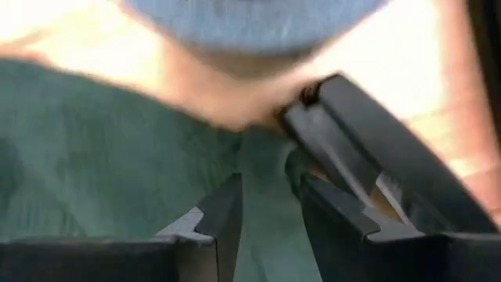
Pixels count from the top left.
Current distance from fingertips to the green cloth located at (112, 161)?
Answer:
Looks like 9.3 centimetres.
